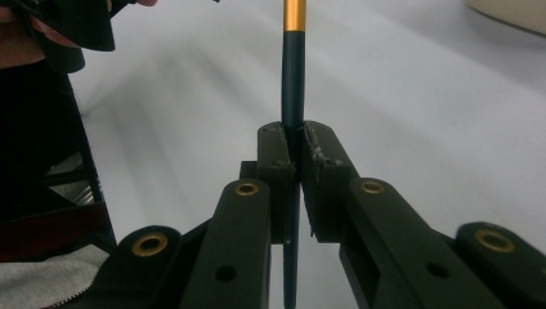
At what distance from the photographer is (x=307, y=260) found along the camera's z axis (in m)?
0.158

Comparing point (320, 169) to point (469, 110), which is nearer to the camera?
point (320, 169)

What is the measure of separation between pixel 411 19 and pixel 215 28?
0.187m

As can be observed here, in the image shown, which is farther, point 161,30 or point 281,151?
point 161,30

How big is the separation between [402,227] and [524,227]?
0.373 feet

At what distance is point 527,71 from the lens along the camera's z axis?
0.156 meters

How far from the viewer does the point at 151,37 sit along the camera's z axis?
0.337m

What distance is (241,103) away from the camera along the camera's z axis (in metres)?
0.232

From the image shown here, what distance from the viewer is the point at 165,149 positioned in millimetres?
243

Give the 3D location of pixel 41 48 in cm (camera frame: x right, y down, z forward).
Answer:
(-18.2, -8.4, 21.9)

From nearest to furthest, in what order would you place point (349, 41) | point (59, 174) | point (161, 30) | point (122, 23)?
point (349, 41), point (161, 30), point (122, 23), point (59, 174)

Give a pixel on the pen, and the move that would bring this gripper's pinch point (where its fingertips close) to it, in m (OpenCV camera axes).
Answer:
(294, 58), offset (-0.002, -0.035, -0.029)

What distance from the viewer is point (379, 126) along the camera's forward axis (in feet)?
0.577

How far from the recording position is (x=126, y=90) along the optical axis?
308mm

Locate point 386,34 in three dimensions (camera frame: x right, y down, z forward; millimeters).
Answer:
(84, -89, 205)

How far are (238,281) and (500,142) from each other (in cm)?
16.2

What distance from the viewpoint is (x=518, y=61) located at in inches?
6.29

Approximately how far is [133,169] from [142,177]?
0.016 metres
